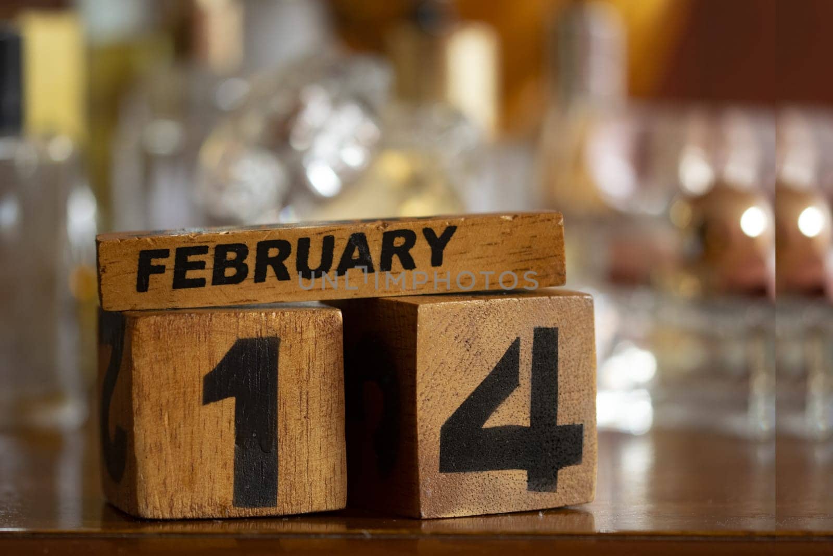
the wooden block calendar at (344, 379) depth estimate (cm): 34
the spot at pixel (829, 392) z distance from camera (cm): 45
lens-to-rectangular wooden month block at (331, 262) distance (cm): 33
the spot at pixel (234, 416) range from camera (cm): 32
